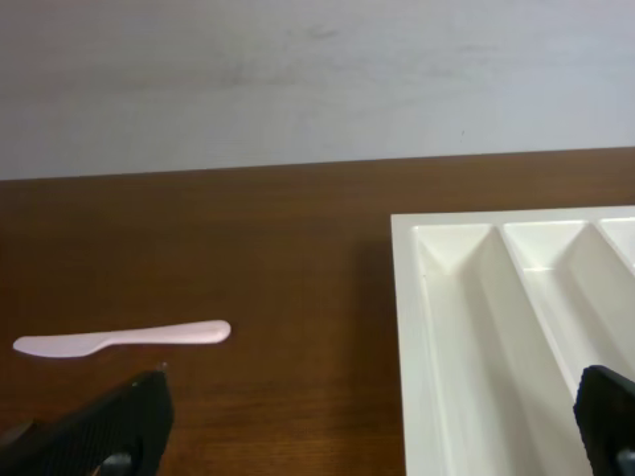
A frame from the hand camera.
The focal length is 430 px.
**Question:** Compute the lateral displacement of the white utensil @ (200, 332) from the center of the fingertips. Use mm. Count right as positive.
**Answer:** -141

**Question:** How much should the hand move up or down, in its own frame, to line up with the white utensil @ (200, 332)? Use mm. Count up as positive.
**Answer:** -144

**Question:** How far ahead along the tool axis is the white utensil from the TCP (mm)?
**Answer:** 201

